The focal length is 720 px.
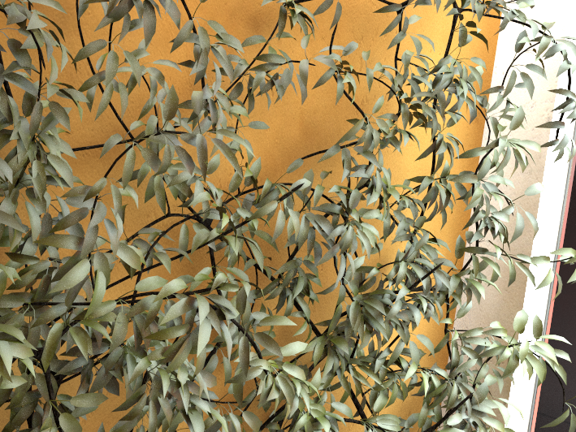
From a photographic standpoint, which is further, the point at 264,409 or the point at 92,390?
the point at 264,409

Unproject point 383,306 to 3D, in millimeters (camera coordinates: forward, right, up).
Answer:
(1846, 244, -232)

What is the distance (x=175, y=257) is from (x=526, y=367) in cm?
101

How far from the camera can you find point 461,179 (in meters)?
1.88

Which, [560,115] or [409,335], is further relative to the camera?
[560,115]

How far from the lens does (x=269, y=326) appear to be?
1962 mm

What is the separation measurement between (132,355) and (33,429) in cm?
23

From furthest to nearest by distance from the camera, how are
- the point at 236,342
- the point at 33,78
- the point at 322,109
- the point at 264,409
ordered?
the point at 322,109, the point at 264,409, the point at 236,342, the point at 33,78

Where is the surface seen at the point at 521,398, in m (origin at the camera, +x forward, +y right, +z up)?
(2.22, 0.71, -0.56)

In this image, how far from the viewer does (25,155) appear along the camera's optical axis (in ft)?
4.32

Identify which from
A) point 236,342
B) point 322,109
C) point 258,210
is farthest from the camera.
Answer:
point 322,109

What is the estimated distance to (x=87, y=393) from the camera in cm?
122

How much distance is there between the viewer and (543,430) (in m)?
5.61

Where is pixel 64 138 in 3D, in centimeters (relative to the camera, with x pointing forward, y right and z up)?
(160, -50, 17)

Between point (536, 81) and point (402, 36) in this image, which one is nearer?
point (402, 36)

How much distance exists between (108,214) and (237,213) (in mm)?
303

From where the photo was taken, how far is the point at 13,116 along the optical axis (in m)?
1.29

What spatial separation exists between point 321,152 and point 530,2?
79 cm

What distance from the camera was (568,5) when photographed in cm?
224

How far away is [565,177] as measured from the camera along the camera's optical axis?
7.49 feet

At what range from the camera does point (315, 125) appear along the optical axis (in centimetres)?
201

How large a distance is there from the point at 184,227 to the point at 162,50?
0.45 m

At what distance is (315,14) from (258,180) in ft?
1.47
